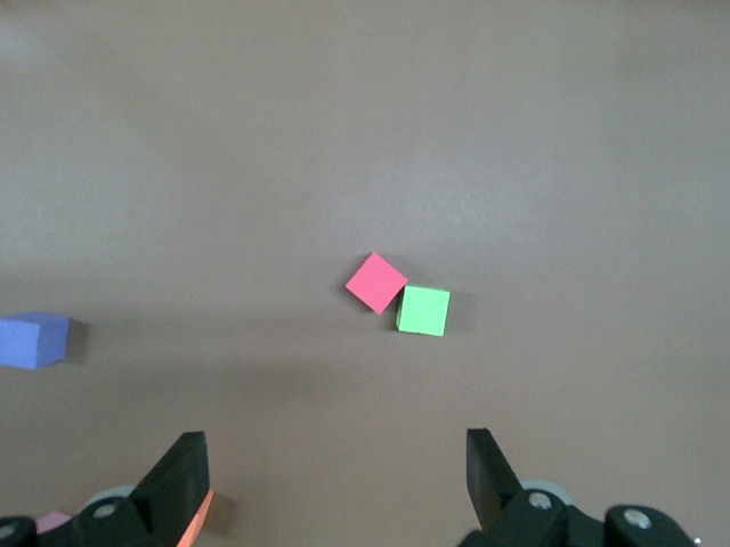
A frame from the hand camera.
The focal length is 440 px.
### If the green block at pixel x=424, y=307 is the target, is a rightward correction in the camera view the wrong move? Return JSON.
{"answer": "no"}

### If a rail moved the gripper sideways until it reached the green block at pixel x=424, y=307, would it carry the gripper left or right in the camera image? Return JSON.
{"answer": "right"}

